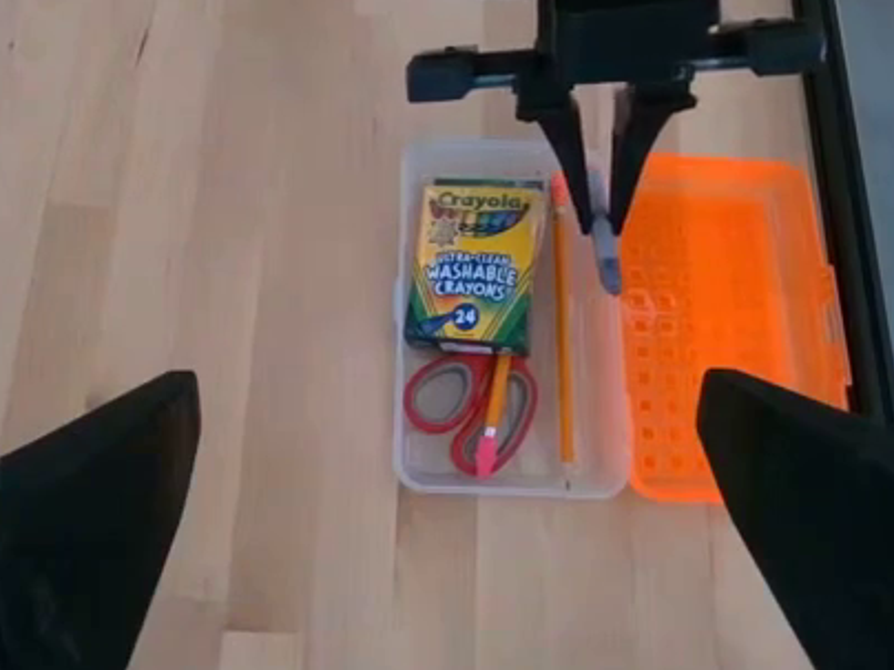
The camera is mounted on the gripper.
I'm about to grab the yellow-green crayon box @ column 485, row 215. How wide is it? 6.7 cm
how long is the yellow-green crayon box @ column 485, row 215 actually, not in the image 10.7 cm
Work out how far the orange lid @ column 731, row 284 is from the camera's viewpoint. 47.6 cm
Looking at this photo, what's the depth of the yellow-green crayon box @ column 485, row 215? 43.3 cm
